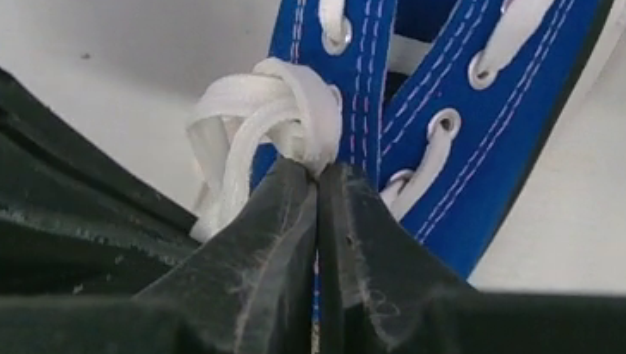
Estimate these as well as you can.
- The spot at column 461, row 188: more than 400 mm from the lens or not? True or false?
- False.
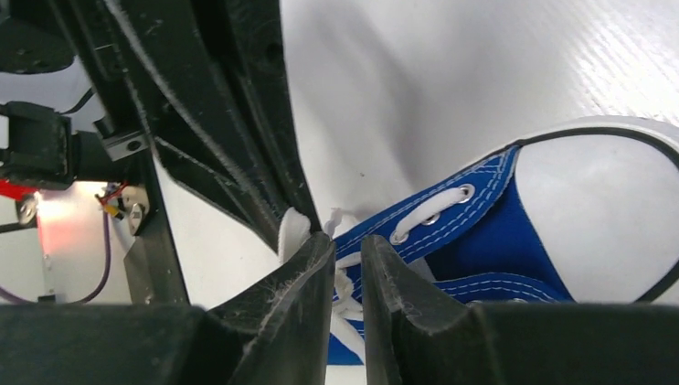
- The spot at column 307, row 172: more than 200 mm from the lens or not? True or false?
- True.
